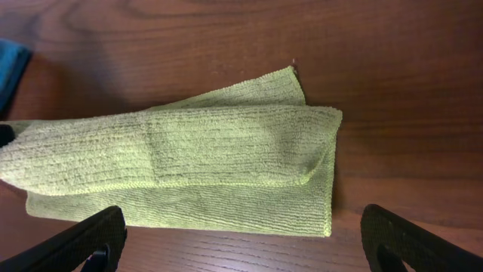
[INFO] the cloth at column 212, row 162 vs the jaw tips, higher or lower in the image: Higher.
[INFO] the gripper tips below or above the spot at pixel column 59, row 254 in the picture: Above.
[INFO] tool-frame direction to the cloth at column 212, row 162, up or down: Down.
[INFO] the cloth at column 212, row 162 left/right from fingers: 2.1 cm left.
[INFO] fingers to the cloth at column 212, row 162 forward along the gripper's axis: 8.9 cm.
